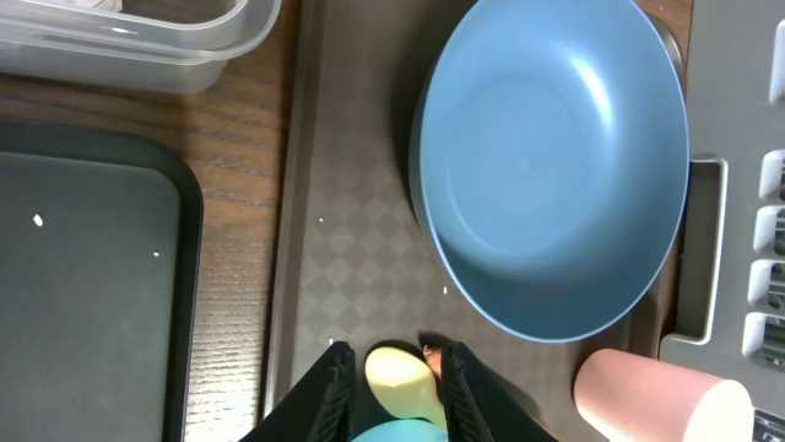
**Question:** What's the distance from the claw tips to the pale yellow spoon @ (399, 375)? Round it.
**Answer:** 14cm.

**Question:** Gripper-frame vertical error to the pink cup @ (650, 400)? Round it.
**Answer:** Down by 13cm.

**Question:** After going 4cm forward, am I still short of the black tray @ (99, 268)?
**Answer:** Yes.

**Question:** What's the left-right separation from the fingertips to the black tray @ (99, 268)? Round it.
**Answer:** Left by 13cm.

